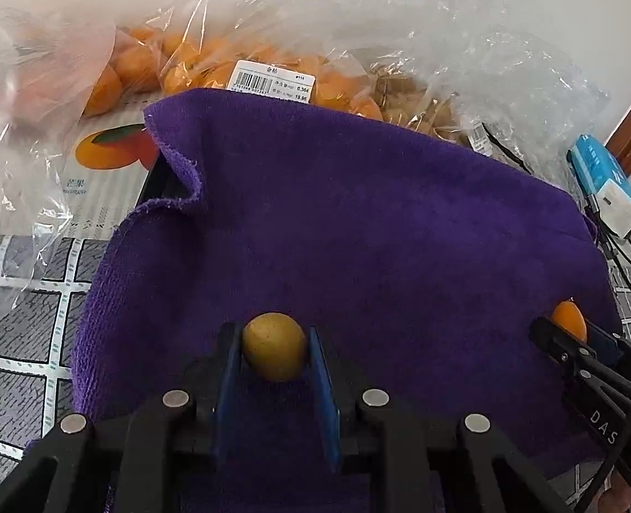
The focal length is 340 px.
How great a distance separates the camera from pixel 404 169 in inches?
8.30

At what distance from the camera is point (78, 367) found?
83 mm

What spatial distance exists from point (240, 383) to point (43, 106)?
0.168 meters

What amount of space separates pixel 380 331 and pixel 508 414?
0.094 m

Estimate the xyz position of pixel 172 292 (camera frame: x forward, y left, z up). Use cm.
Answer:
(12.6, 5.6, -1.4)

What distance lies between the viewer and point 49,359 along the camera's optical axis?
0.103m

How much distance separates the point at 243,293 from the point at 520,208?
9.06 inches

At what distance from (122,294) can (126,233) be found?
0.074ft

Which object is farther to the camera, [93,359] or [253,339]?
[253,339]

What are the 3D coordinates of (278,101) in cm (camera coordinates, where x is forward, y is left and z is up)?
(17.9, 1.9, 8.8)

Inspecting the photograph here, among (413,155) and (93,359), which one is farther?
(413,155)

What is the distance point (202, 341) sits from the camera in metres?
0.129

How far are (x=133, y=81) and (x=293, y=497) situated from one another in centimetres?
27.3

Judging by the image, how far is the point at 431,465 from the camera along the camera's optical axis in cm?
6.6

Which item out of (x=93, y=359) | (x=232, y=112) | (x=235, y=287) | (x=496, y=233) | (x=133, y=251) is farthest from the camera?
(x=496, y=233)

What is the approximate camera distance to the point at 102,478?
54 mm

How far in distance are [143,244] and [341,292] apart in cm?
9.3

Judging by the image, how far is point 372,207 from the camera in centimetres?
19.9

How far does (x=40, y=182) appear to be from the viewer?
0.347 ft

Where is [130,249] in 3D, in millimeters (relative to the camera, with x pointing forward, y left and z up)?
(107, 65, 2)

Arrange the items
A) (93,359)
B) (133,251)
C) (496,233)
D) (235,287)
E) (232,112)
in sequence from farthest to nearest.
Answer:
(496,233) → (232,112) → (235,287) → (133,251) → (93,359)

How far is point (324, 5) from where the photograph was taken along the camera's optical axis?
0.693ft

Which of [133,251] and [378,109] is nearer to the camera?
[133,251]
